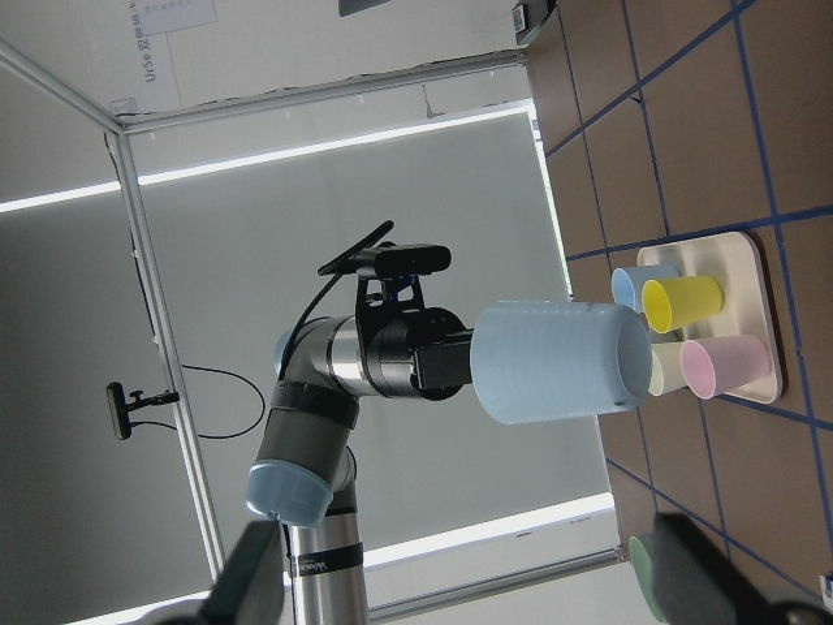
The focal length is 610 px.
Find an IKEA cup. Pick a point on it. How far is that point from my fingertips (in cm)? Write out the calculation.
Where the fingertips would meet: pixel (463, 530), depth: about 16.0 cm
IKEA cup: pixel (674, 302), depth: about 80.8 cm
Forward = object depth - fingertip depth = 80.8 - 16.0 = 64.8 cm
Right of the fingertips: about 32.9 cm
Down from the fingertips: about -7.1 cm
Total distance = sqrt(forward^2 + right^2 + down^2) = sqrt(64.8^2 + 32.9^2 + (-7.1)^2) = 73.0 cm
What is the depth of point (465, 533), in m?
2.512
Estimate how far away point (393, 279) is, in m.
0.513
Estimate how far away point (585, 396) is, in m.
0.352
